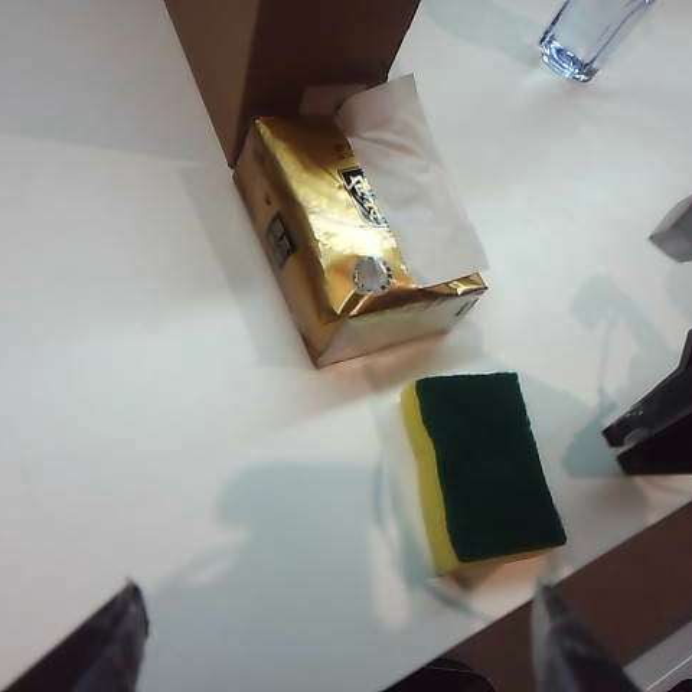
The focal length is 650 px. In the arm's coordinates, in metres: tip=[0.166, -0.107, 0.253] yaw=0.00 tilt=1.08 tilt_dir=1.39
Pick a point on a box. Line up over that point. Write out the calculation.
Box: at (289, 42)
Spot straight below the gripper: below the picture
Error right in the picture ≈ -0.016 m
Error up in the picture ≈ 0.294 m
Picture right, in the arm's axes = (cos(yaw), sin(yaw)) = (cos(0.00), sin(0.00)) = (1.000, 0.000)
Picture up, in the arm's axes = (-sin(yaw), cos(yaw)) = (0.000, 1.000)
Move = error right × picture right + error up × picture up = -0.016 × (1.000, 0.000) + 0.294 × (0.000, 1.000) = (-0.016, 0.294) m
Target = tip + move = (0.166, -0.107) + (-0.016, 0.294) = (0.150, 0.187) m
Length of the move = √((-0.016)² + 0.294²) = 0.294 m
Already lined up (within 0.02 m)? 0.294 ≥ 0.02, so no
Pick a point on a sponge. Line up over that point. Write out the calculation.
Sponge: at (483, 470)
Spot straight below the gripper: below the picture
Error right in the picture ≈ 0.129 m
Error up in the picture ≈ 0.113 m
Picture right, in the arm's axes = (cos(yaw), sin(yaw)) = (cos(0.00), sin(0.00)) = (1.000, 0.000)
Picture up, in the arm's axes = (-sin(yaw), cos(yaw)) = (0.000, 1.000)
Move = error right × picture right + error up × picture up = 0.129 × (1.000, 0.000) + 0.113 × (0.000, 1.000) = (0.129, 0.113) m
Target = tip + move = (0.166, -0.107) + (0.129, 0.113) = (0.295, 0.006) m
Length of the move = √(0.129² + 0.113²) = 0.171 m
Already lined up (within 0.02 m)? 0.171 ≥ 0.02, so no
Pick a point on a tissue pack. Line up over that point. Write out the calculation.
Tissue pack: at (353, 238)
Spot straight below the gripper: below the picture
Error right in the picture ≈ 0.036 m
Error up in the picture ≈ 0.215 m
Picture right, in the arm's axes = (cos(yaw), sin(yaw)) = (cos(0.00), sin(0.00)) = (1.000, 0.000)
Picture up, in the arm's axes = (-sin(yaw), cos(yaw)) = (0.000, 1.000)
Move = error right × picture right + error up × picture up = 0.036 × (1.000, 0.000) + 0.215 × (0.000, 1.000) = (0.036, 0.215) m
Target = tip + move = (0.166, -0.107) + (0.036, 0.215) = (0.202, 0.108) m
Length of the move = √(0.036² + 0.215²) = 0.218 m
Already lined up (within 0.02 m)? 0.218 ≥ 0.02, so no
